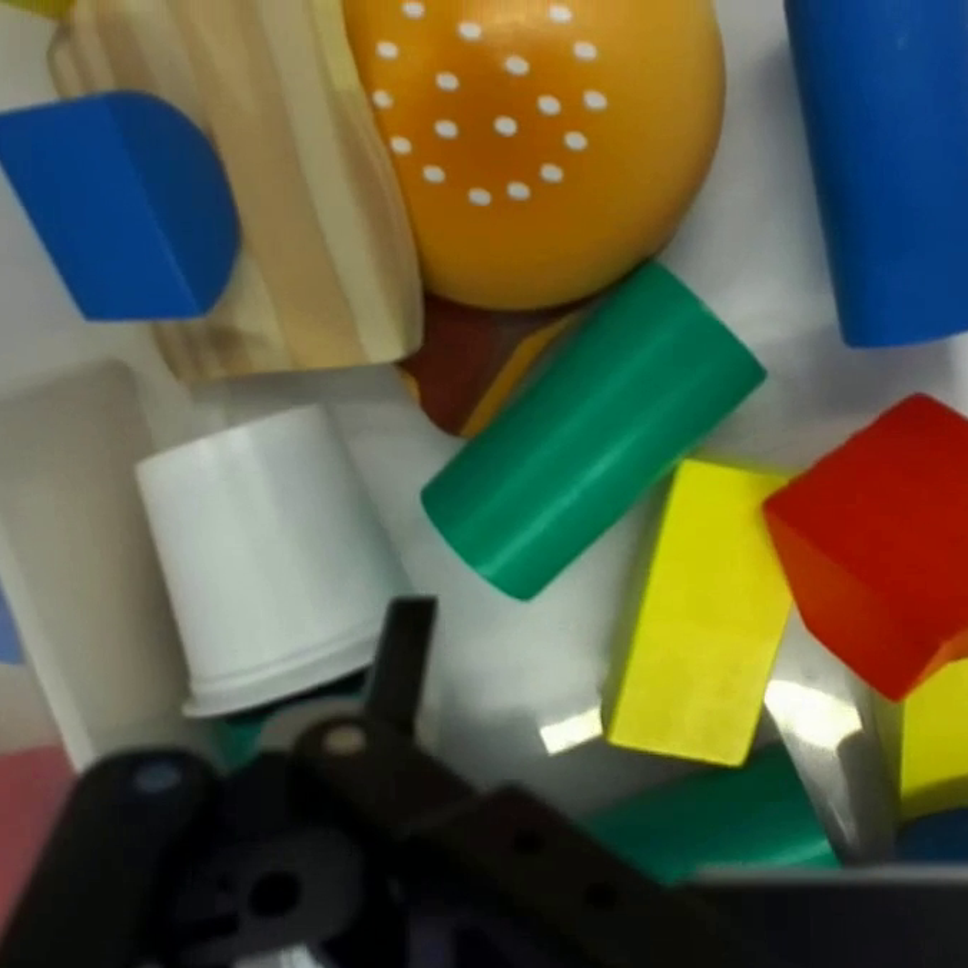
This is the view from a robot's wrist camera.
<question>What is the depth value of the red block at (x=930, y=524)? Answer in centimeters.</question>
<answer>Around 18.0 cm</answer>
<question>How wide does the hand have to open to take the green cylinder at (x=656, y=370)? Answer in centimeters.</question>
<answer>Around 2.7 cm</answer>
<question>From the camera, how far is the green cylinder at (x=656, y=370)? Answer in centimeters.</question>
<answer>Around 17.6 cm</answer>
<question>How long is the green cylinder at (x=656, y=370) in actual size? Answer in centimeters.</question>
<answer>Around 5.9 cm</answer>
